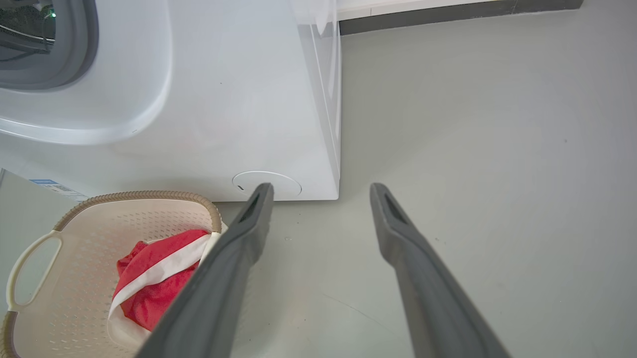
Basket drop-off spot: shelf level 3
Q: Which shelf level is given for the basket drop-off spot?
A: The basket drop-off spot is shelf level 3.
Q: What's farther from the viewpoint: the spot at pixel <152, 84> or the spot at pixel <492, 270>?
A: the spot at pixel <492, 270>
Q: I want to know how far the spot at pixel <152, 84> is from the spot at pixel <299, 117>. Measure in centimetres.
A: 16.3 centimetres
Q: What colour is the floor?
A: Light grey
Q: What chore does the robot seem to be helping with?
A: Doing the laundry
Q: Which is at a greater distance from the camera, the white washing machine at pixel <239, 99> or the spot at pixel <347, 56>?
A: the spot at pixel <347, 56>
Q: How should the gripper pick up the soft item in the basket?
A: Pinch a fold and lift gently
